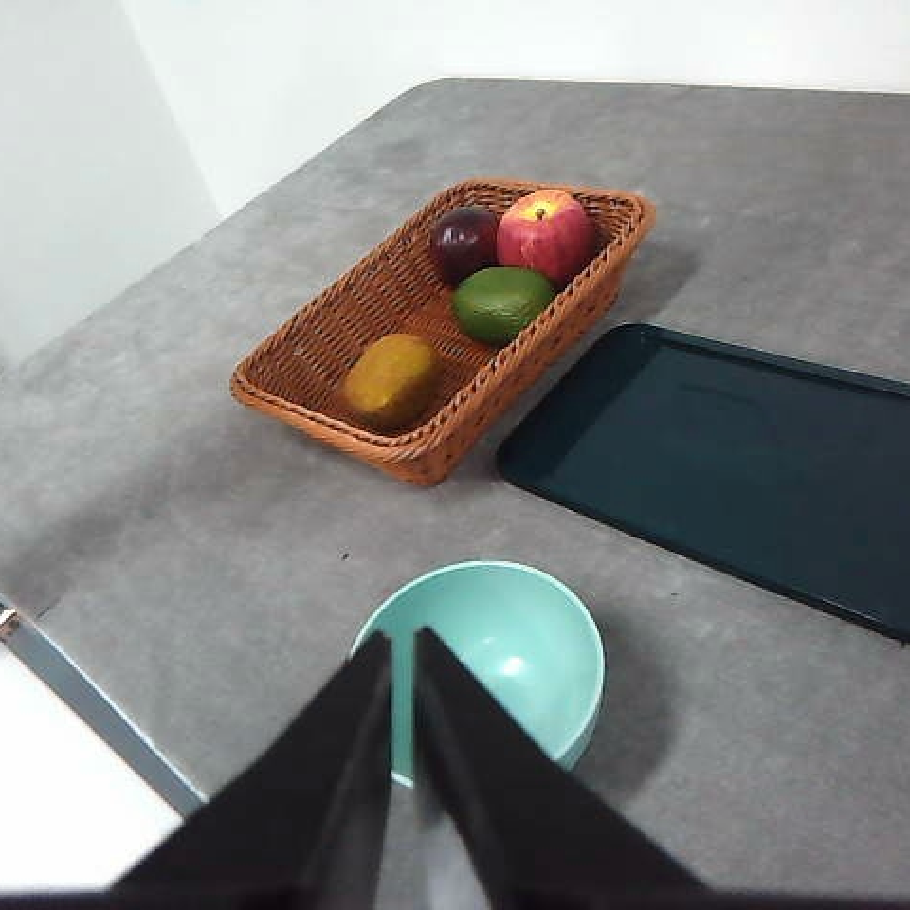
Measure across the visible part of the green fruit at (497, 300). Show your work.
Actual size ≈ 6.1 cm
Endpoints: (465, 333), (528, 270)
Size in the image = √((528 - 465)² + (333 - 270)²) = 89 px
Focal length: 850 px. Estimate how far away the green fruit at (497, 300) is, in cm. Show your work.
Depth = focal length · actual size / size in the image = 850 · 6.1 / 89 = 58.3 cm
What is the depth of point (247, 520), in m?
0.585
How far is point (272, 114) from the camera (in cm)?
133.3
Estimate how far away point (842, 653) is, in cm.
39.9
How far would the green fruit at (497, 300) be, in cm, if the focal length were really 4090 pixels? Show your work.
Depth = focal length · actual size / size in the image = 4090 · 6.1 / 89 = 280.3 cm
